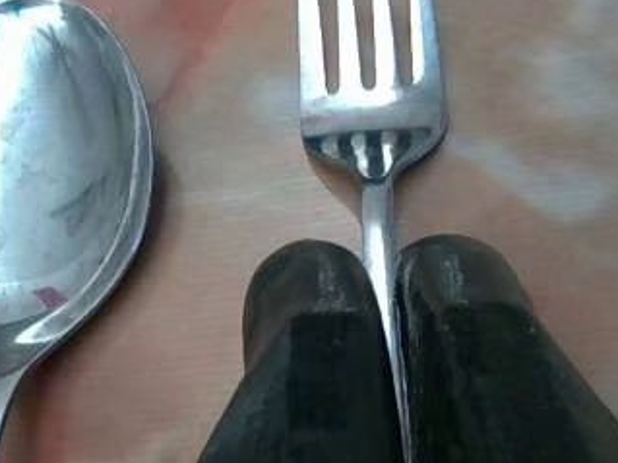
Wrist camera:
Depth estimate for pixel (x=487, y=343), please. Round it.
8 centimetres
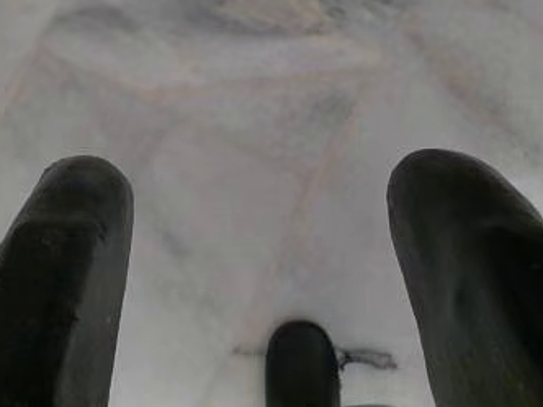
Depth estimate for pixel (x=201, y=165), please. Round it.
63 centimetres
